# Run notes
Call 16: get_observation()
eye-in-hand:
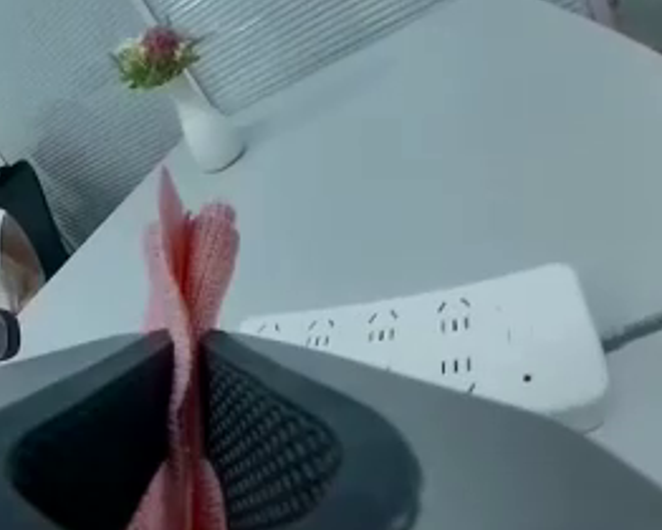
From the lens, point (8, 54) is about 0.954 meters away.
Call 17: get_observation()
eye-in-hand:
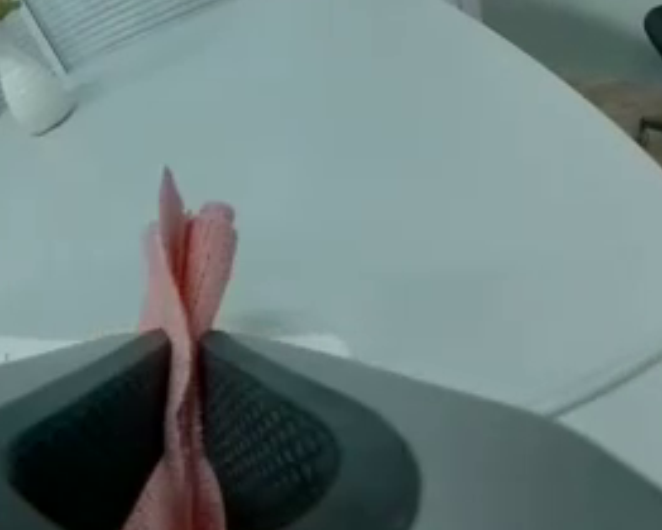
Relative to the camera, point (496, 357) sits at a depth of 0.177 meters.
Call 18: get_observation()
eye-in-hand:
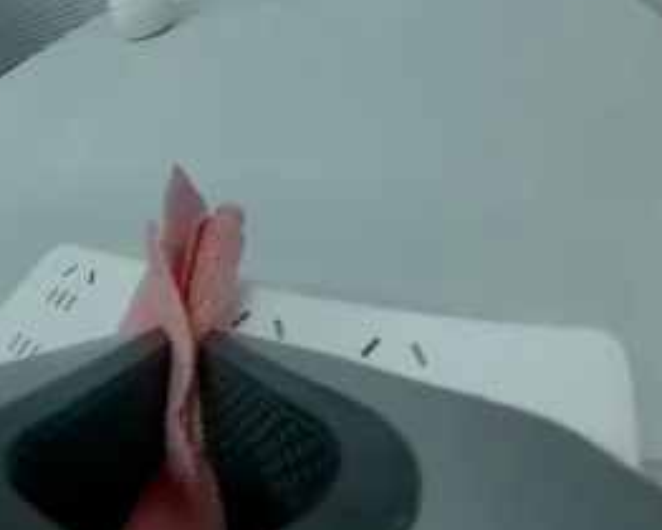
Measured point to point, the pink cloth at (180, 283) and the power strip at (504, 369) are 0.094 meters apart.
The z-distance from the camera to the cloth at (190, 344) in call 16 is 0.101 meters.
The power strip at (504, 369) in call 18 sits 0.116 meters from the camera.
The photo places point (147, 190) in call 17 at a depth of 0.308 meters.
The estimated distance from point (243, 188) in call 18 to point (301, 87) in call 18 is 0.122 meters.
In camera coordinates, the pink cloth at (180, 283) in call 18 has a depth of 0.101 meters.
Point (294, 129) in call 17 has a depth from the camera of 0.315 meters.
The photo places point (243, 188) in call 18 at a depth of 0.218 meters.
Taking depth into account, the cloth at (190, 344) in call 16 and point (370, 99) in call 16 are 0.603 meters apart.
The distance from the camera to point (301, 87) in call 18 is 0.286 meters.
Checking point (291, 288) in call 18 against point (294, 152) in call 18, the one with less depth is point (291, 288) in call 18.
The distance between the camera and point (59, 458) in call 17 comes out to 0.061 meters.
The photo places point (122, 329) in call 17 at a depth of 0.219 meters.
